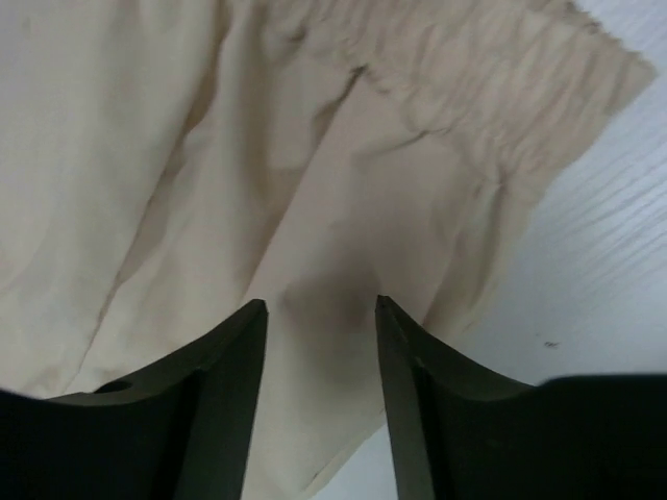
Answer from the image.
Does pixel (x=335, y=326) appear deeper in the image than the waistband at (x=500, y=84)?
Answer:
yes
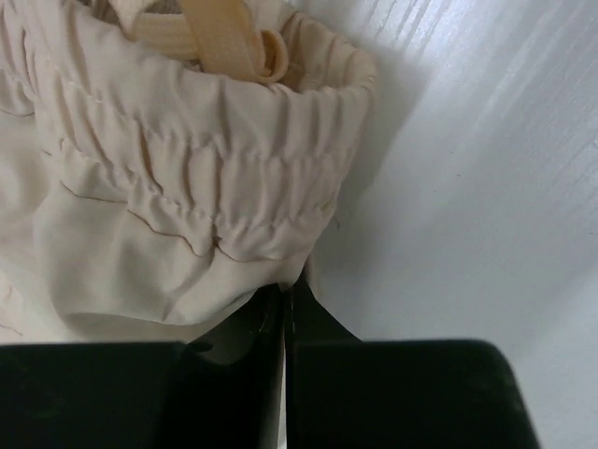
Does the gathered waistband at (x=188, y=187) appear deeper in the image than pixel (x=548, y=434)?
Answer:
no
